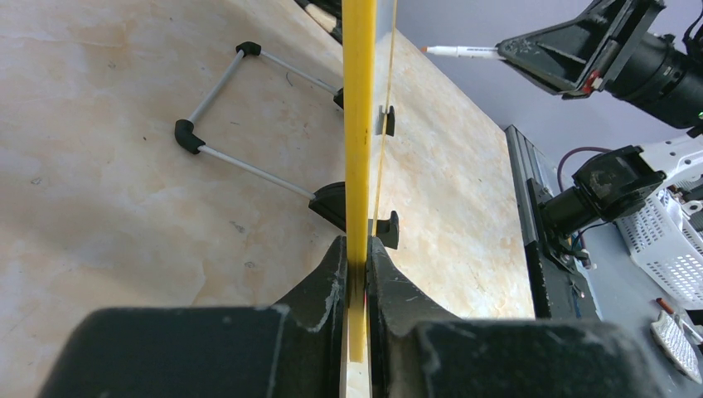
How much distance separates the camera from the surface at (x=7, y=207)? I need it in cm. 15.7 cm
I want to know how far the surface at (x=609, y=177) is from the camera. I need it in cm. 49.1 cm
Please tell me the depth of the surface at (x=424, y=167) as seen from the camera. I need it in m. 0.430 m
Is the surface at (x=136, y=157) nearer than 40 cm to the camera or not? yes
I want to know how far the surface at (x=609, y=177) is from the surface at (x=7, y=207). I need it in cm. 60.6 cm
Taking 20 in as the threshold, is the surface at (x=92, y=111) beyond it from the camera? no
